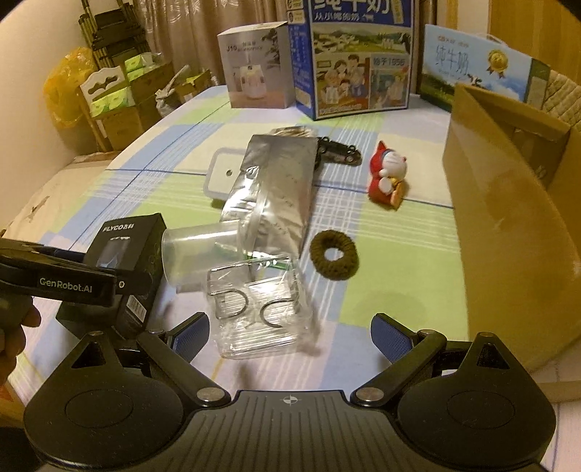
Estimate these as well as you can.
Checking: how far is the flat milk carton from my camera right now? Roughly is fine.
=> I can't spot any flat milk carton.
For this photo, is pixel (x=310, y=236) or the open cardboard box closer to the camera?
=> the open cardboard box
What's the z-distance of the silver foil pouch from the camera? Roughly is fine.
=> 0.27 m
